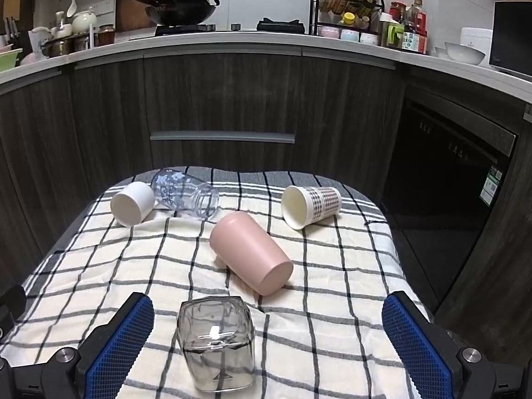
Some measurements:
- Suppose the picture is mirrored left-to-right. Is the pink cup at 239,241 then to the left or right of the white cup at 130,206?
A. right
B. left
- B. left
- In the camera image, which one lacks the other on its left side: the white cup at 130,206 or the pink cup at 239,241?
A. the pink cup
B. the white cup
- B. the white cup
